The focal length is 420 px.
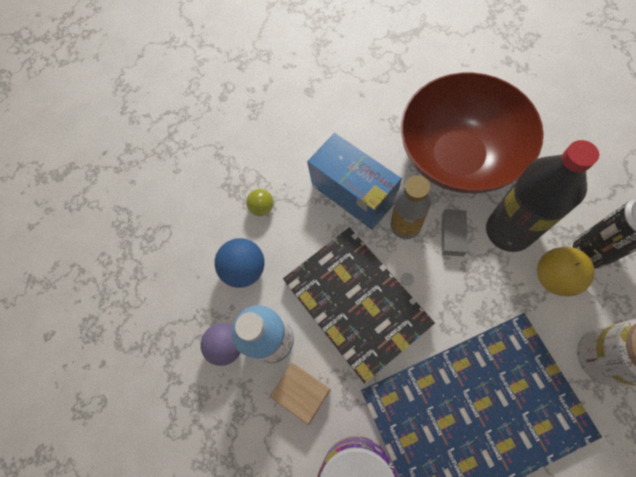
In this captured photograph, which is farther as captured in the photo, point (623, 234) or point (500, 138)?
point (500, 138)

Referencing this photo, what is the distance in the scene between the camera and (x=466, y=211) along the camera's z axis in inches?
24.15

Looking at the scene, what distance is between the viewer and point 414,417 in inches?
21.10

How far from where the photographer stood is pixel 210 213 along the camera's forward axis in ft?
2.202

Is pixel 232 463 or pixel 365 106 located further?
pixel 365 106

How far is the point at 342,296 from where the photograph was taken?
0.581 meters

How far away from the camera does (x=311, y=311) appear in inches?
22.76

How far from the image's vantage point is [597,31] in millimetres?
728

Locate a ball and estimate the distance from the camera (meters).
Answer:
(259,202), 0.625 meters

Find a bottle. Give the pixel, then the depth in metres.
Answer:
(411, 207), 0.536 metres

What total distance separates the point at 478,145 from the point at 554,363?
337 mm

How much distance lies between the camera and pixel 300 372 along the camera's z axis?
551 mm

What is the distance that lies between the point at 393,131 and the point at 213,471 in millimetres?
563

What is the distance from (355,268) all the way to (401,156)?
210 mm

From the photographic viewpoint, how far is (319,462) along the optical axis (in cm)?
53.8

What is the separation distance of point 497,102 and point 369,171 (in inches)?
9.66

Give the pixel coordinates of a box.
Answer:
(354,180)

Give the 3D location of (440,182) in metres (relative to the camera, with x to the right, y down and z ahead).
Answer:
(0.169, -0.077, 0.579)

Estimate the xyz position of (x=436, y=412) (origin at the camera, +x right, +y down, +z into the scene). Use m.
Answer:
(0.151, 0.221, 0.536)

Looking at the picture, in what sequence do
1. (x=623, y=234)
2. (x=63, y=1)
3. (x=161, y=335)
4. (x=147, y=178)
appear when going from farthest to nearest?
(x=63, y=1) → (x=147, y=178) → (x=161, y=335) → (x=623, y=234)
